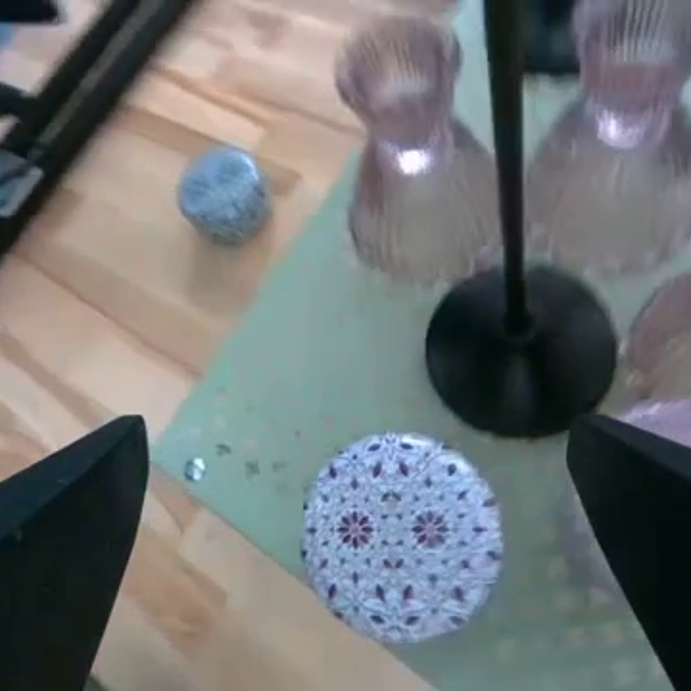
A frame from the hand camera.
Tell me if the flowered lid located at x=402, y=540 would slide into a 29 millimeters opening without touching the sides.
Nope.

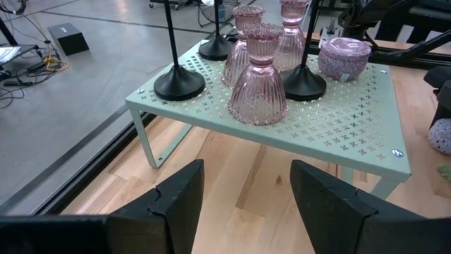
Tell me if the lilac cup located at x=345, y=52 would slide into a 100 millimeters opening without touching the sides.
Yep.

